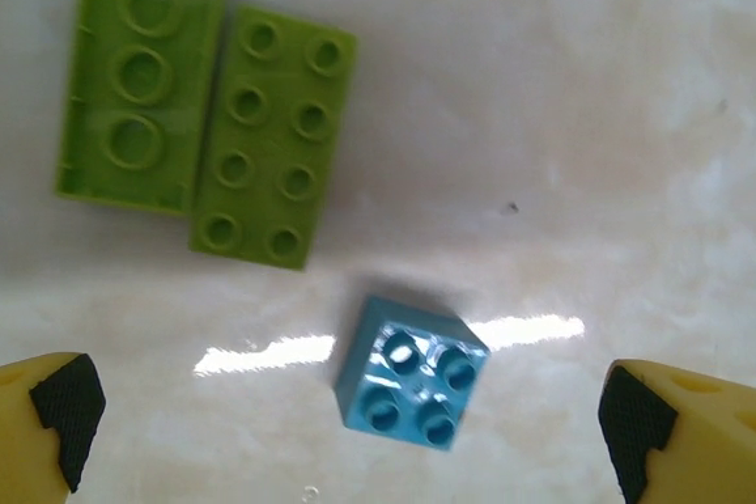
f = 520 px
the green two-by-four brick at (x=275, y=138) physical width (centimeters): 3.2
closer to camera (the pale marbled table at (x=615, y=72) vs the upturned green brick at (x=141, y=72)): upturned green brick
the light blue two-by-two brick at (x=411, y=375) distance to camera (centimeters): 13.3
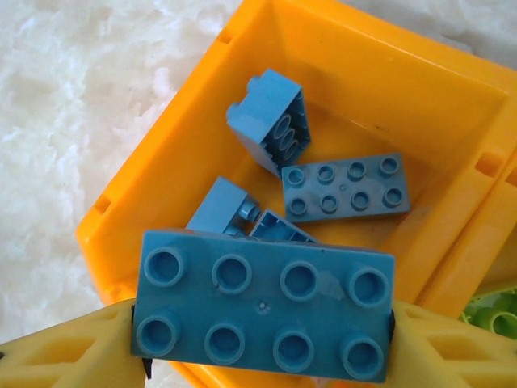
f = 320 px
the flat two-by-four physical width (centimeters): 3.0
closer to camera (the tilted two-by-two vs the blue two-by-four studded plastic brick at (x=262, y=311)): blue two-by-four studded plastic brick
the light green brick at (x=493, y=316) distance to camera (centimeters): 14.0
